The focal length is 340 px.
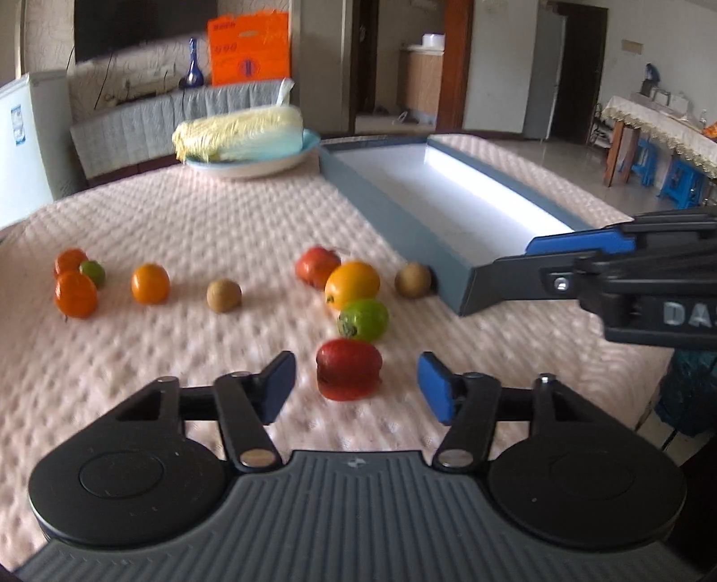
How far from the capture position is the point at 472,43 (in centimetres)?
209.0

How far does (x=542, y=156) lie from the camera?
8.377 feet

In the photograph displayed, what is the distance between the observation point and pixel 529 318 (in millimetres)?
225

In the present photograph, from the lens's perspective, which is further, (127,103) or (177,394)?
(127,103)

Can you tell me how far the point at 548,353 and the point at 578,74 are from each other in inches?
178.62

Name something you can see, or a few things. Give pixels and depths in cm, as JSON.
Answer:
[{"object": "green fruit", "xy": [363, 320], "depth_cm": 19.1}, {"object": "red fruit", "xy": [350, 370], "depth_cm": 14.0}, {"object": "empty grey box", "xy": [395, 211], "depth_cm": 28.0}]

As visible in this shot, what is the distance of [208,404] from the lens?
8.2cm

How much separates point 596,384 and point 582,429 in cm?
15.9

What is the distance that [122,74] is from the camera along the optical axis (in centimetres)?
136.5

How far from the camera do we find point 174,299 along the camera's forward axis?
0.23 metres

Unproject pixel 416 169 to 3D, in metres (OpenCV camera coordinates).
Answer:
(0.083, -0.156, 0.450)

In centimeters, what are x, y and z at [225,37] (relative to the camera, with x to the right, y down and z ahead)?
(-65.3, -120.1, 123.1)

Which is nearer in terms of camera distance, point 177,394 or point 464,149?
point 177,394

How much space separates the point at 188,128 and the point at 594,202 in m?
0.64

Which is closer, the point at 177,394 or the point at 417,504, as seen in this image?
the point at 417,504

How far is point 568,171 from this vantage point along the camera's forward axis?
2.29m

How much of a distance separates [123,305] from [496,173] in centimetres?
42.0

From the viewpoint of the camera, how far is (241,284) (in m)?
0.25
